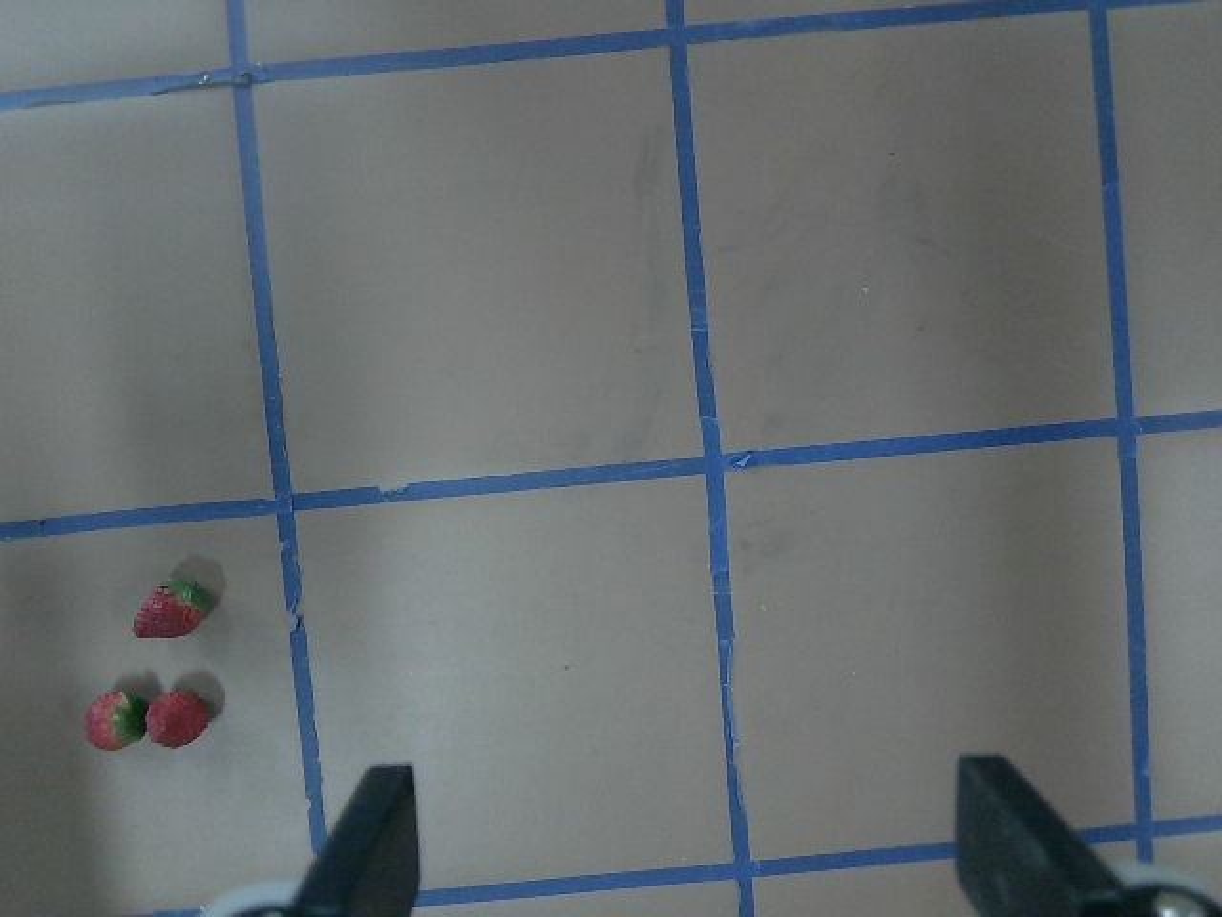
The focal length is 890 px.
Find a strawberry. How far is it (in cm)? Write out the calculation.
Position in the image: (117, 715)
Edges: (117, 692), (117, 749)
Apparent size = 749 - 692 = 57 px
Physical size ≈ 3.0 cm
Distance = focal length · physical size / apparent size = 890 · 3.0 / 57 = 46.8 cm
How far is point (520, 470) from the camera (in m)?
0.503
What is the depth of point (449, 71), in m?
0.489
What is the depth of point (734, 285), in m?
0.499
